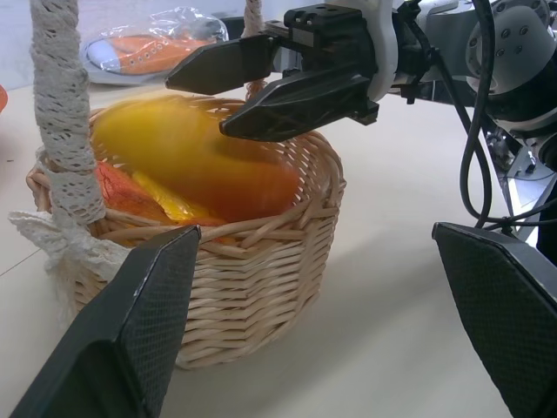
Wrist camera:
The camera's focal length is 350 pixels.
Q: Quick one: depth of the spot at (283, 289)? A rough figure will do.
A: 8 inches
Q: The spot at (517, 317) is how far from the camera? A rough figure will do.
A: 3 inches
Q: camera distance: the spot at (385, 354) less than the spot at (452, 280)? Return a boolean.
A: False
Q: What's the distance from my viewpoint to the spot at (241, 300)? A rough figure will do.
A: 7 inches
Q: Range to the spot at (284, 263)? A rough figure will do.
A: 8 inches
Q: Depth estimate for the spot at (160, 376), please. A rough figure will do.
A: 3 inches
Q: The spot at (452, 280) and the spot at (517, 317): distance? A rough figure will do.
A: 1 inch
